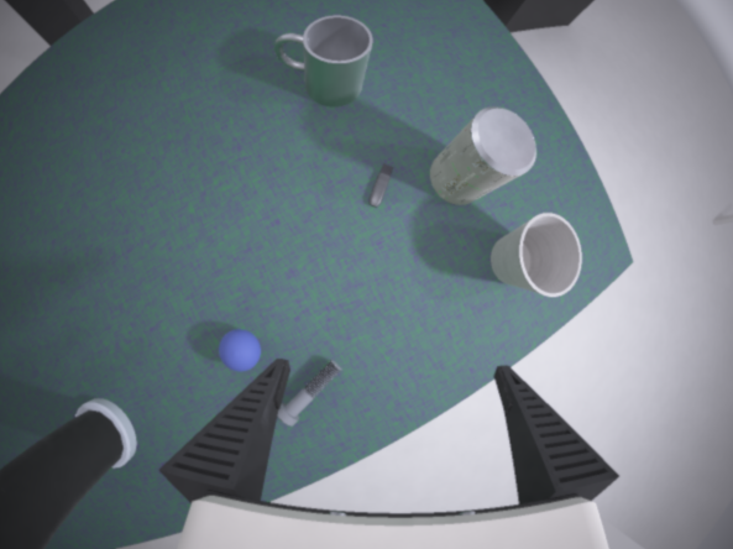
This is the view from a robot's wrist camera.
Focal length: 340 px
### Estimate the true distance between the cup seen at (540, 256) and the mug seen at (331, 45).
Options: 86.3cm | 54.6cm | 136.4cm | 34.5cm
34.5cm

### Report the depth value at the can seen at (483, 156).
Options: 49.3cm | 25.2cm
25.2cm

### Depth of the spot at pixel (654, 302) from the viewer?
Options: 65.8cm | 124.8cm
124.8cm

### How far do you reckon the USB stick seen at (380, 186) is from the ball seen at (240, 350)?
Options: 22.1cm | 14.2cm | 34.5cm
22.1cm

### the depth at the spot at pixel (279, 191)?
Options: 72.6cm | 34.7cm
34.7cm

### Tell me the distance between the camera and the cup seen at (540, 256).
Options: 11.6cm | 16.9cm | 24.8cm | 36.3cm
36.3cm

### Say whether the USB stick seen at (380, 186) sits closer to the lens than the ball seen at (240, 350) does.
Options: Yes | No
No

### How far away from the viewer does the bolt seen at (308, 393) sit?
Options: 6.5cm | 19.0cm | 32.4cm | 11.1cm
32.4cm

